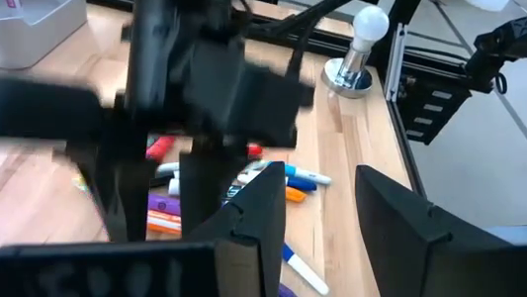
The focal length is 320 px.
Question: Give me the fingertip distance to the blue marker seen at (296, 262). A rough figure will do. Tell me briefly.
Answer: Distance is 10 inches.

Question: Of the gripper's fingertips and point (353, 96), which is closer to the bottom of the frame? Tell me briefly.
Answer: The gripper's fingertips are closer to the bottom edge than point (353, 96).

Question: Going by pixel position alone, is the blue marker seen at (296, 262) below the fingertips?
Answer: Yes.

